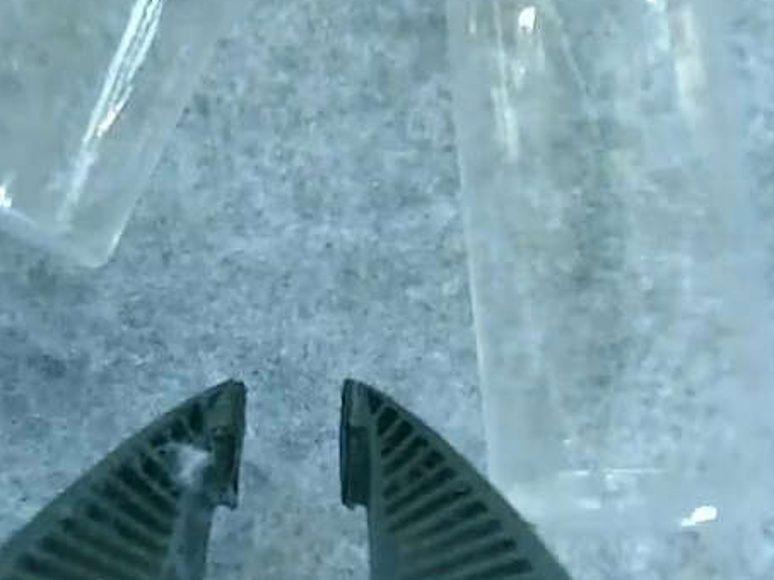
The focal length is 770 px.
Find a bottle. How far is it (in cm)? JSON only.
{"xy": [631, 390], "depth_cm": 13.9}
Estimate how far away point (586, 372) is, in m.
0.138
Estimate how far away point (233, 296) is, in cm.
13.5
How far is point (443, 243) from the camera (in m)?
0.139
